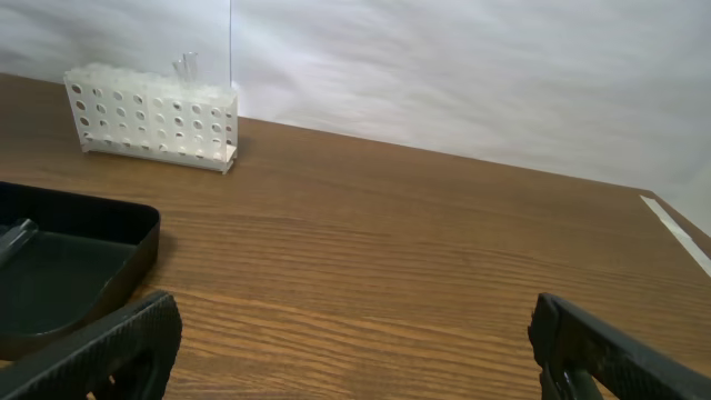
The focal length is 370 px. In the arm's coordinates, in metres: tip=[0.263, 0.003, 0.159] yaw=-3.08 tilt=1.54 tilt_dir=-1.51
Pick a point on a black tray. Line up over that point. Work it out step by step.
Black tray: pixel (74, 271)
Going straight down, the gripper lands: below the image
Gap right in the image ≈ -0.206 m
Gap up in the image ≈ 0.151 m
Image right, in the arm's axes = (cos(yaw), sin(yaw)) = (cos(-3.08), sin(-3.08)) = (-0.998, -0.062)
Image up, in the arm's axes = (-sin(yaw), cos(yaw)) = (0.062, -0.998)
Move = gap right * image right + gap up * image up = -0.206 * (-0.998, -0.062) + 0.151 * (0.062, -0.998) = (0.215, -0.138) m
New position = tip + move = (0.263, 0.003) + (0.215, -0.138) = (0.478, -0.135) m
Distance to move = sqrt(0.215^2 + (-0.138)^2) = 0.255 m
Lined up before moving (within 0.02 m)? 0.255 >= 0.02, so no
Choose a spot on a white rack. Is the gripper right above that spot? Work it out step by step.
White rack: pixel (153, 117)
Going straight down, the gripper lands: below the image
Gap right in the image ≈ -0.231 m
Gap up in the image ≈ 0.347 m
Image right, in the arm's axes = (cos(yaw), sin(yaw)) = (cos(-3.08), sin(-3.08)) = (-0.998, -0.062)
Image up, in the arm's axes = (-sin(yaw), cos(yaw)) = (0.062, -0.998)
Move = gap right * image right + gap up * image up = -0.231 * (-0.998, -0.062) + 0.347 * (0.062, -0.998) = (0.252, -0.332) m
New position = tip + move = (0.263, 0.003) + (0.252, -0.332) = (0.515, -0.329) m
Distance to move = sqrt(0.252^2 + (-0.332)^2) = 0.417 m
Lined up (within 0.02 m)? 0.417 >= 0.02, so no
